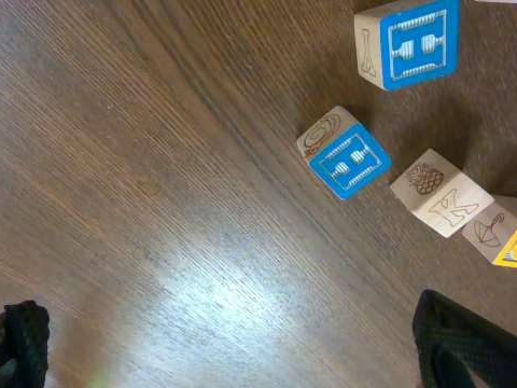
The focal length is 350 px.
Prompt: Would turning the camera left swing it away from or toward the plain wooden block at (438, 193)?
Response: away from

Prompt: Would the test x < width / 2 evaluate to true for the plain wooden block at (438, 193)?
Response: no

